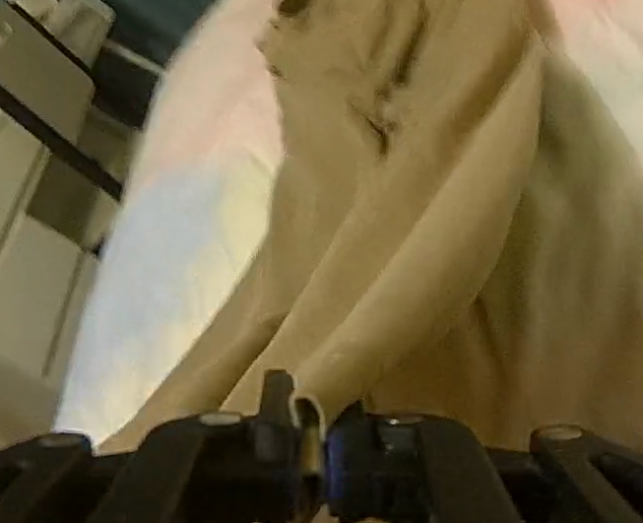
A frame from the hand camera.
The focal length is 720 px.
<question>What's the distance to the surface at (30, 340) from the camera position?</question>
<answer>56.4 inches</answer>
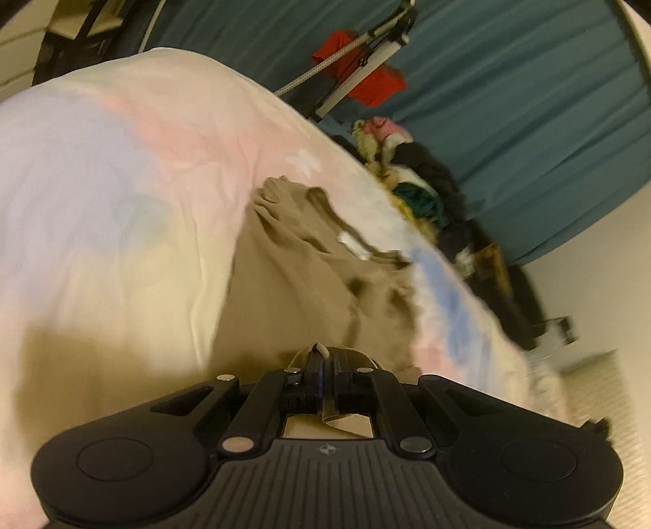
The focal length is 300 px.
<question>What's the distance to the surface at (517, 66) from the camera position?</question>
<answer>42.3 inches</answer>
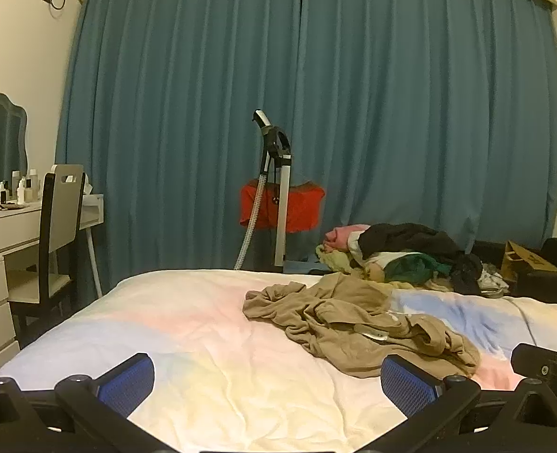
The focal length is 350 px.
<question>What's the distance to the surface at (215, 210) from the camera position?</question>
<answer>76.8 inches</answer>
